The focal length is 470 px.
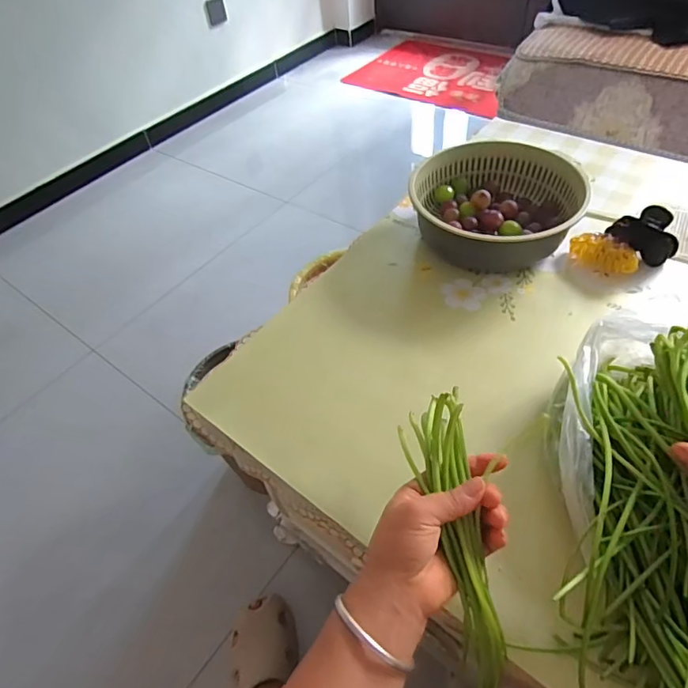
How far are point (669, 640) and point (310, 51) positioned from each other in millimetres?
2812

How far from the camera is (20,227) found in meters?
1.504

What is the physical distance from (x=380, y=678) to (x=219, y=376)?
1.110ft

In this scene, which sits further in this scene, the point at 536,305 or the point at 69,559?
the point at 69,559

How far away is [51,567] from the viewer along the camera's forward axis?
1.204m

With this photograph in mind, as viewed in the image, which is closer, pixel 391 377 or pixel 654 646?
pixel 654 646

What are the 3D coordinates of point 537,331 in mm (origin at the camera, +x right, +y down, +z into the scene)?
(226, -14, 547)

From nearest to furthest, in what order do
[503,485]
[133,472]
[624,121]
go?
[503,485]
[624,121]
[133,472]

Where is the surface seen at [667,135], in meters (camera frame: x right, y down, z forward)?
(0.728, -0.469, 1.053)

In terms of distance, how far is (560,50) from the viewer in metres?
1.207

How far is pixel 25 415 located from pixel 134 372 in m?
0.322

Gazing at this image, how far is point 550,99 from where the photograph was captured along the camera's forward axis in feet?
3.870

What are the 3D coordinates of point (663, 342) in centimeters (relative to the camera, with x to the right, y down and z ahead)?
(28.2, -0.1, 41.4)

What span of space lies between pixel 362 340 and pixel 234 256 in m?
1.191

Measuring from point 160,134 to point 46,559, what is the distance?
67.59 inches

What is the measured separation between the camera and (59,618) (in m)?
1.221

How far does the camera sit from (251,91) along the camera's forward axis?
2.373 m

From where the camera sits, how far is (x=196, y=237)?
5.675ft

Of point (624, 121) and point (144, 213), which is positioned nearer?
point (624, 121)

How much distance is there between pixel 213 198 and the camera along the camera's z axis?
68.92 inches

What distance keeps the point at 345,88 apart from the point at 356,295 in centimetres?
231.9

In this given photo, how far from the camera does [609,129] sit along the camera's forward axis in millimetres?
1125

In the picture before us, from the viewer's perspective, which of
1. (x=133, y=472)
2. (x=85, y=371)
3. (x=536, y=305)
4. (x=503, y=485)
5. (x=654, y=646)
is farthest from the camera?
(x=133, y=472)
